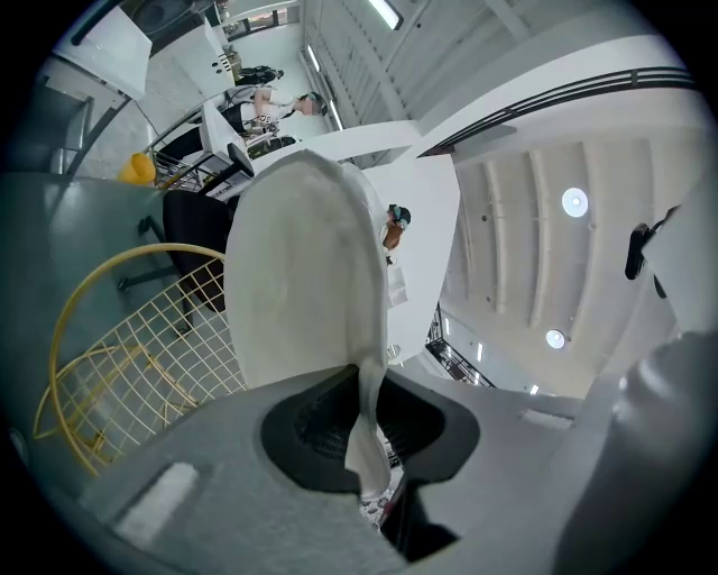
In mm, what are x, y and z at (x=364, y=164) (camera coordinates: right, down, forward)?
(62, -2853, 3609)

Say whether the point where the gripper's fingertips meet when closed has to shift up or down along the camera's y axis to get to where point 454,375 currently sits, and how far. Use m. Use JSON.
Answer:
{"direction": "down", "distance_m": 2.825}

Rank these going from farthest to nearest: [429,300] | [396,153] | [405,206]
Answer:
[429,300]
[405,206]
[396,153]

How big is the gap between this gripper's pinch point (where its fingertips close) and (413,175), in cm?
320.8

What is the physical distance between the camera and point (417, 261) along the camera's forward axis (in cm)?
294.8

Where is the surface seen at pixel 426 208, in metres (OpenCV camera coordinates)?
(1.154, -1.322, 2.757)

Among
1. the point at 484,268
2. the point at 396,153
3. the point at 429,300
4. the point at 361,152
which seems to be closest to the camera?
the point at 361,152

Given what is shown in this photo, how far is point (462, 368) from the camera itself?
15.062 feet

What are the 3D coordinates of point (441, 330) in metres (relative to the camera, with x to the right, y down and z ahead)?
(2.938, 1.753, 5.796)

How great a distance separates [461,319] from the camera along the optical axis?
238.44 inches

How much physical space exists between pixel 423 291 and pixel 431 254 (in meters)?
0.719

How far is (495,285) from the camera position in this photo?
183.78 inches

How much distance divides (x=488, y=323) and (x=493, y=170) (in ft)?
15.826

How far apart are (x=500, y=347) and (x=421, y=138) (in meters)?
6.139

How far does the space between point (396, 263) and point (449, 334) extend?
17.045ft

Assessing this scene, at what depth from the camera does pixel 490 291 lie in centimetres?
485.7

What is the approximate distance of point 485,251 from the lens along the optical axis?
15.852ft

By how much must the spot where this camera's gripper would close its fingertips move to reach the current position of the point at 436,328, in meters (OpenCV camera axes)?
(2.706, 1.582, 5.608)

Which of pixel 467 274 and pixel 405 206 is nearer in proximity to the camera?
pixel 405 206

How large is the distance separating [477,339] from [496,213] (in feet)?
14.160

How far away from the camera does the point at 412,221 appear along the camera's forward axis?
2742mm

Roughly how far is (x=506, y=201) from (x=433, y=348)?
5.175 m

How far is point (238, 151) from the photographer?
1.591 ft

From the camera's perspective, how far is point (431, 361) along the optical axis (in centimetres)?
493.5

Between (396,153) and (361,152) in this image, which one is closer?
(361,152)

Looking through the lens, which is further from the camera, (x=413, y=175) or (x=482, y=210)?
(x=482, y=210)
